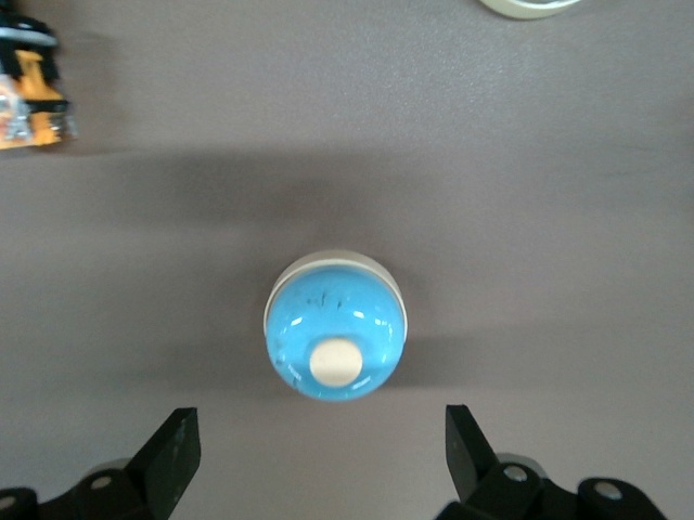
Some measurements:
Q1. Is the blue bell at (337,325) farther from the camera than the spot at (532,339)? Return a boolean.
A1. false

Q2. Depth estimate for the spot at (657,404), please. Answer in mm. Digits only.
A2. 213

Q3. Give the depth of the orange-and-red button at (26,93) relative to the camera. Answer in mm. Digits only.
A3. 151

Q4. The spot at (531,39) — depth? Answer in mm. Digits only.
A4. 161

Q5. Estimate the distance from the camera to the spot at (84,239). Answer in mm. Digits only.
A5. 186

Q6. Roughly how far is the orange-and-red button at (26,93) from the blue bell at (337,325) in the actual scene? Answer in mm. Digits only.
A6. 142

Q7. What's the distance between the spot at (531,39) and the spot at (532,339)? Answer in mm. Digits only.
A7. 132

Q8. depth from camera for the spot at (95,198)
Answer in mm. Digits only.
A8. 180

